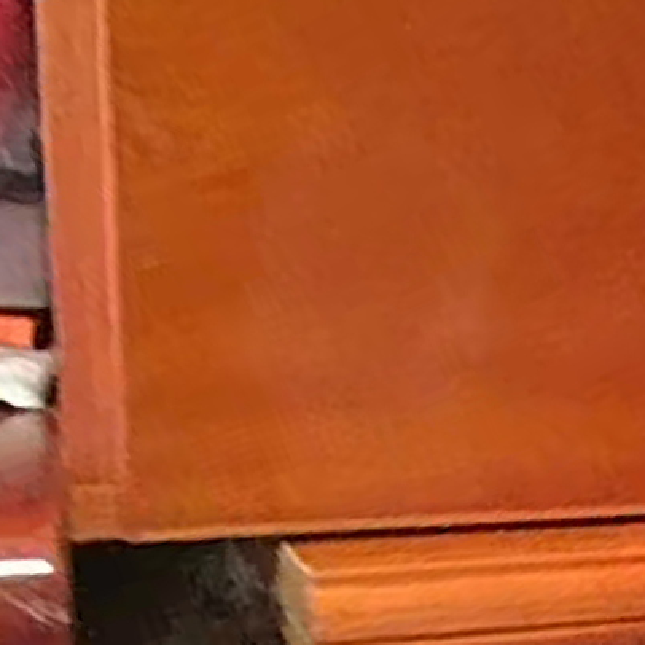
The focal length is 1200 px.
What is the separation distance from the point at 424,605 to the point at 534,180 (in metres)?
0.141

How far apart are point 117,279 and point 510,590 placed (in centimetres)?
14.5

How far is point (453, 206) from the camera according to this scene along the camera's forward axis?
1.264ft

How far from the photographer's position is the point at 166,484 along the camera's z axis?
0.350 metres

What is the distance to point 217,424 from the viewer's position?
1.170 feet

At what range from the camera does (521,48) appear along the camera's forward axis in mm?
373

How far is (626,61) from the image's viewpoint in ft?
1.256

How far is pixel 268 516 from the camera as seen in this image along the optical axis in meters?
0.359

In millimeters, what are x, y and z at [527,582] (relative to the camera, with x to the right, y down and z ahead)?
(61, 77, 346)

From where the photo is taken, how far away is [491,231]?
15.31 inches

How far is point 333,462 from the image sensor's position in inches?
14.39

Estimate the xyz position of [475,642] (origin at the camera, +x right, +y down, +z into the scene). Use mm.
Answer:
(45, 94, 341)

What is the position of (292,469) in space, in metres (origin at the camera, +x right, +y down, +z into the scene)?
(-0.009, 0.045, 0.361)

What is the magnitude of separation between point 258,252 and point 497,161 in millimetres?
82

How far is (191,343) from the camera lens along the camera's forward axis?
0.356m

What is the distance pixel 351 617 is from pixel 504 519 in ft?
0.227
